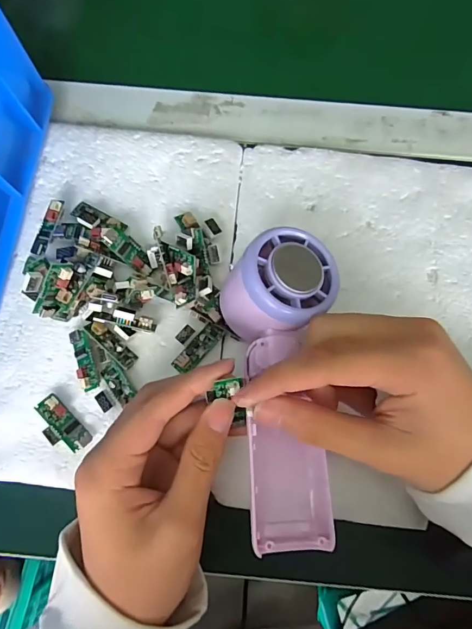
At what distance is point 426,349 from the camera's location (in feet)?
0.630

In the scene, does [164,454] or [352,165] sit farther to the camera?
[352,165]

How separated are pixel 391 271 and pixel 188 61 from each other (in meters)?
0.741

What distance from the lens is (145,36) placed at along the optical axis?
2.606ft

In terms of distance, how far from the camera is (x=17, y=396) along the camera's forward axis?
267 millimetres

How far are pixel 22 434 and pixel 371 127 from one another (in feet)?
1.091

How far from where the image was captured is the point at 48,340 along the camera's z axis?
0.896 feet

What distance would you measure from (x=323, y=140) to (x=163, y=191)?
0.130m

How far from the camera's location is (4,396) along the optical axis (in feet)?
0.875

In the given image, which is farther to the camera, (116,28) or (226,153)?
(116,28)

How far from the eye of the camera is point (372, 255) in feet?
0.960

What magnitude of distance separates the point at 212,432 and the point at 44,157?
22.9cm

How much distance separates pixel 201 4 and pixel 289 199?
684mm

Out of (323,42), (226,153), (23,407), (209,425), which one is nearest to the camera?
(209,425)

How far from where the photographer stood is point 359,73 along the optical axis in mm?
756

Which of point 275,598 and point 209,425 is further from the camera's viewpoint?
point 275,598

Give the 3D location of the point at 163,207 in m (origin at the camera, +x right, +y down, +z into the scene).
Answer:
(-0.052, -0.075, 0.292)

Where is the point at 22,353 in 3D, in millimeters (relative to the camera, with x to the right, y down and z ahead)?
(-142, 26, 271)

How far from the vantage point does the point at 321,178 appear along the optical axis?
30.2cm

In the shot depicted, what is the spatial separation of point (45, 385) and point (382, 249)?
0.805 ft

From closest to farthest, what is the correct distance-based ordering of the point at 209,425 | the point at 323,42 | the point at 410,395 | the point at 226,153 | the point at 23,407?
the point at 410,395 → the point at 209,425 → the point at 23,407 → the point at 226,153 → the point at 323,42

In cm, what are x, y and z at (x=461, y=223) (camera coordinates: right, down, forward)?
(15.9, -6.4, 30.1)

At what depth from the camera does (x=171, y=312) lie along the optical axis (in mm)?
280
